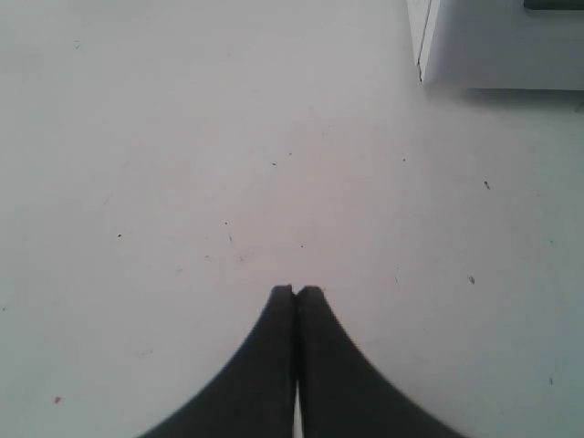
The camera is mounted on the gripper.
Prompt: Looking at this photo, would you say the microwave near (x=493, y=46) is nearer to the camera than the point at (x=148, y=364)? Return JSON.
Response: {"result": false}

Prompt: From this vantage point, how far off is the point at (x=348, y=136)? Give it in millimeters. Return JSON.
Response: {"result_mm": 341}

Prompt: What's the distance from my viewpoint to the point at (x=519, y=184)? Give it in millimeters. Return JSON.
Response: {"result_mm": 301}

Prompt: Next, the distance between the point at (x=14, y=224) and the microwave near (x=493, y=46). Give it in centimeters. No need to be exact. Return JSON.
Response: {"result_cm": 34}

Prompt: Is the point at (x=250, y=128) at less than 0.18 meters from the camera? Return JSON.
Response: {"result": false}

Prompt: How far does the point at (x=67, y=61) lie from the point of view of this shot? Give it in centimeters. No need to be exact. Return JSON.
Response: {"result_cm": 43}

